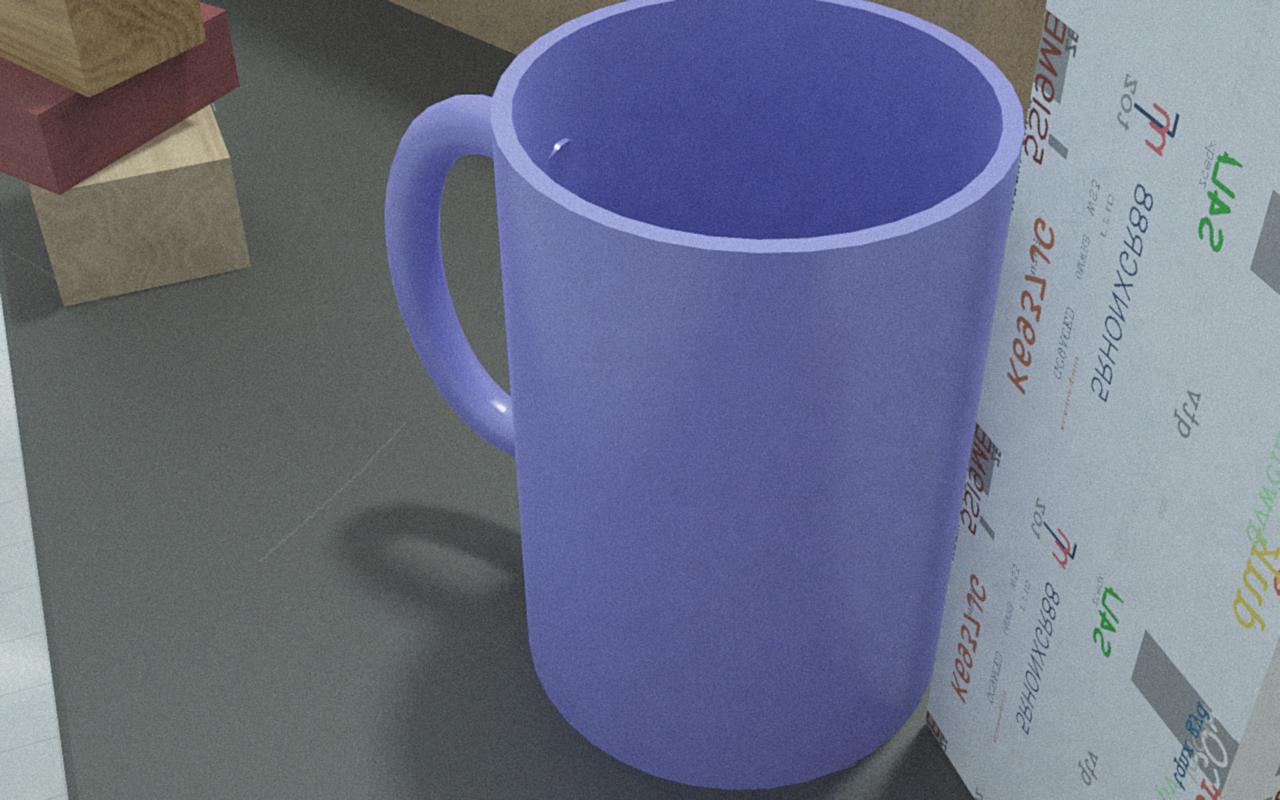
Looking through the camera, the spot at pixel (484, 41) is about 50 cm away.
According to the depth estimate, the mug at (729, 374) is 22 cm from the camera.
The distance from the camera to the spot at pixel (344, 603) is 31 cm.
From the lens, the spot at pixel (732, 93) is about 28 cm away.
